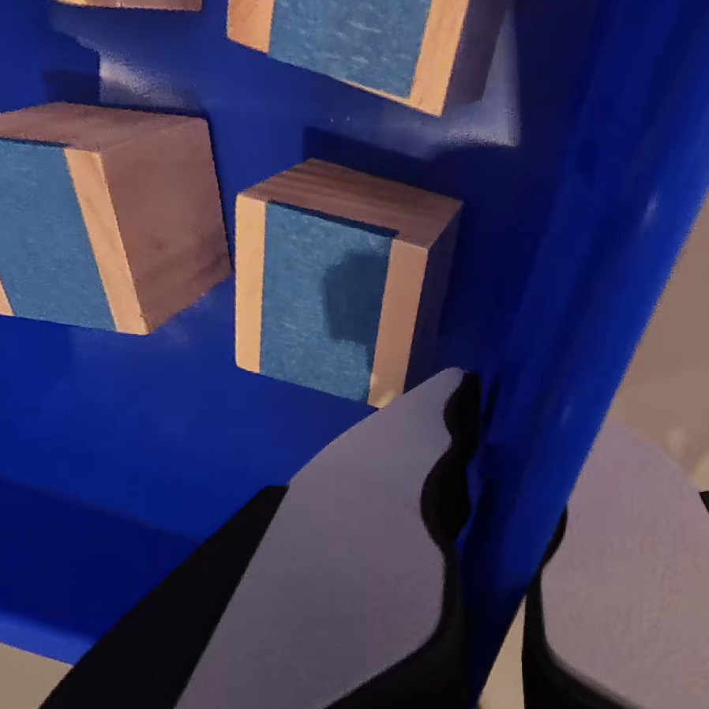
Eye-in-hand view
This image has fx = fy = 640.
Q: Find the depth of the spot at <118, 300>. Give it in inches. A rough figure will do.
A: The spot at <118, 300> sits about 6 in away.
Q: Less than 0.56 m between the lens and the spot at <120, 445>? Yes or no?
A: Yes.
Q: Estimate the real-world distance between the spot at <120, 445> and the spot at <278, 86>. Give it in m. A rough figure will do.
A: Somewhere around 0.13 m.
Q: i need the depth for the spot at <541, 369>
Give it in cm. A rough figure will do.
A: The spot at <541, 369> sits about 9 cm away.
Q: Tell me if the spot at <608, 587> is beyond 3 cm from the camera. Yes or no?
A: Yes.
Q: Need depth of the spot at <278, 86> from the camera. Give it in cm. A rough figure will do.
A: 16 cm or so.
